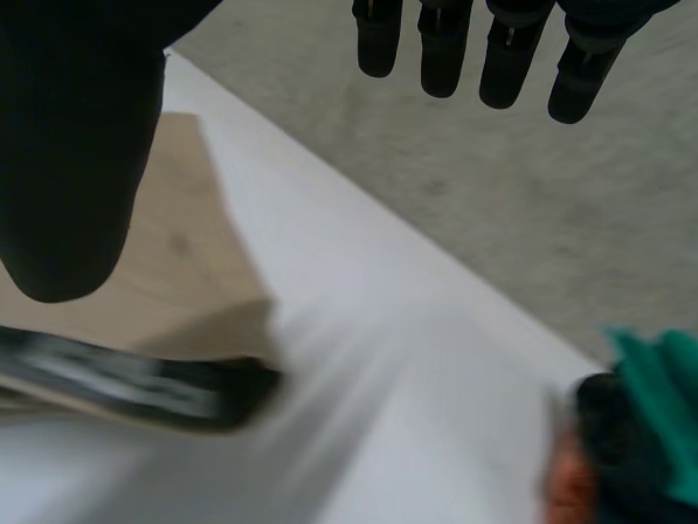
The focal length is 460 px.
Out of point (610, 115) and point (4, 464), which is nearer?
point (4, 464)

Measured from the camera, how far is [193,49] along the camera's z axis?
793 mm

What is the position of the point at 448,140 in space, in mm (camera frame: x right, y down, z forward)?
(147, -178, 677)

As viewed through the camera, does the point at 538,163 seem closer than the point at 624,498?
No

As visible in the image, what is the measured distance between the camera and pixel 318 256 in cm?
46.4

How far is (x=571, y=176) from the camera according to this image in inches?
24.70

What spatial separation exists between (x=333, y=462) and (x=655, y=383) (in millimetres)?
243

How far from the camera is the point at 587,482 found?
304mm

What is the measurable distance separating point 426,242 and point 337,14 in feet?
1.211

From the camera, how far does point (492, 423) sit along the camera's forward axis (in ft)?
1.283

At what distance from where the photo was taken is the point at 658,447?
0.279 metres

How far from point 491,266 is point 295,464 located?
0.520m

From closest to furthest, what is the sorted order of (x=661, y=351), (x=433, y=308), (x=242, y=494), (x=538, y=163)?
(x=242, y=494), (x=661, y=351), (x=433, y=308), (x=538, y=163)

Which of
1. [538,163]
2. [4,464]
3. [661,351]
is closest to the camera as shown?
[4,464]

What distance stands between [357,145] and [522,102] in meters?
0.250

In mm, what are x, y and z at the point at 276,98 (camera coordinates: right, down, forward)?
(-119, -269, 760)

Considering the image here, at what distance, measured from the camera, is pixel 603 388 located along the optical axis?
0.392 metres

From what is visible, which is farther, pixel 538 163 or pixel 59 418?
pixel 538 163

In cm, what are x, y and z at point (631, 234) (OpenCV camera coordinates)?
(38.6, -3.7, 61.8)

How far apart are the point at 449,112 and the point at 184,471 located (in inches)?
23.28

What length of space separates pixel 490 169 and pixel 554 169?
87 mm

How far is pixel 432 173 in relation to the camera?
698 mm

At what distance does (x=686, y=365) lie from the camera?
0.329 metres
